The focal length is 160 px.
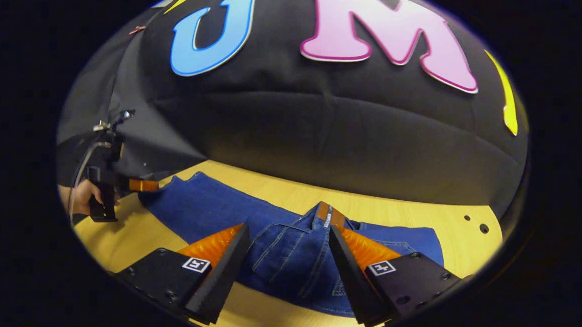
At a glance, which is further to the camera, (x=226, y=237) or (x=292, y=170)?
(x=292, y=170)

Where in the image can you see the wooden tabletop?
(134, 238)

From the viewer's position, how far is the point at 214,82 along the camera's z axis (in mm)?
339

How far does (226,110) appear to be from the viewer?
38.1 centimetres

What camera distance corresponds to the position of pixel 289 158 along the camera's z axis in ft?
1.31

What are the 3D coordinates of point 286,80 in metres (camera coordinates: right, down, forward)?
(-0.008, -0.189, 0.285)

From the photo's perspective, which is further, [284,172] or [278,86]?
[284,172]

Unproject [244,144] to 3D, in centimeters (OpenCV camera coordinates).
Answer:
(-12.6, -6.0, 42.5)

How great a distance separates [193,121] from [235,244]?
504 mm

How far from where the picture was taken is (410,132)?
0.25m

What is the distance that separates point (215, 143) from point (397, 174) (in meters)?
0.52

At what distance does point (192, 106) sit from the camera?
0.42 metres

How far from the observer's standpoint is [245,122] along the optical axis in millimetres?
383

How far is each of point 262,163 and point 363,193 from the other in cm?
28.9

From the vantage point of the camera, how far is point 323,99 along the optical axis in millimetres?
283

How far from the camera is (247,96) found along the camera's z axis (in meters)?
0.34

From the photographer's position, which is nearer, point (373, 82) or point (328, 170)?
point (373, 82)

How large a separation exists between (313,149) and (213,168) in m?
0.36

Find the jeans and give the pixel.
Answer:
(289, 243)
